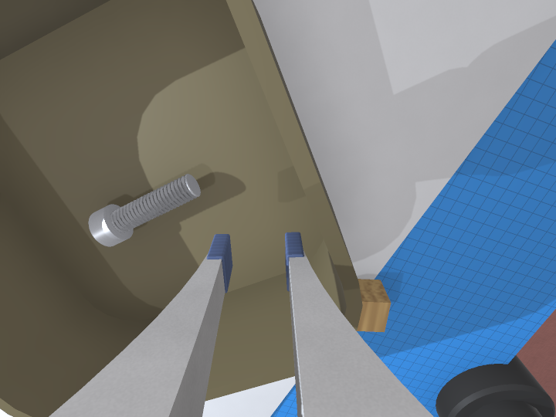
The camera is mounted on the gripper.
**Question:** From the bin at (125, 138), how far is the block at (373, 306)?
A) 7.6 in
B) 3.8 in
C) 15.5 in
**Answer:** A) 7.6 in

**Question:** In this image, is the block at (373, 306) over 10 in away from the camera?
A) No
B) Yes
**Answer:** A) No

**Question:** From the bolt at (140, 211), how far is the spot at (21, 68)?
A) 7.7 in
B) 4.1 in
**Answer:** B) 4.1 in

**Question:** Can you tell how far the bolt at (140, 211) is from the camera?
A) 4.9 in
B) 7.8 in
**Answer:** B) 7.8 in

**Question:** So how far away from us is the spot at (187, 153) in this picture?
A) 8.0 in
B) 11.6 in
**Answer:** A) 8.0 in

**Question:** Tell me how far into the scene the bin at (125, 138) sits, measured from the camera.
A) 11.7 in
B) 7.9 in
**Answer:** B) 7.9 in

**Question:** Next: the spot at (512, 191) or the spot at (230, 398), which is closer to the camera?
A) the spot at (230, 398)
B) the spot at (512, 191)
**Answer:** B) the spot at (512, 191)

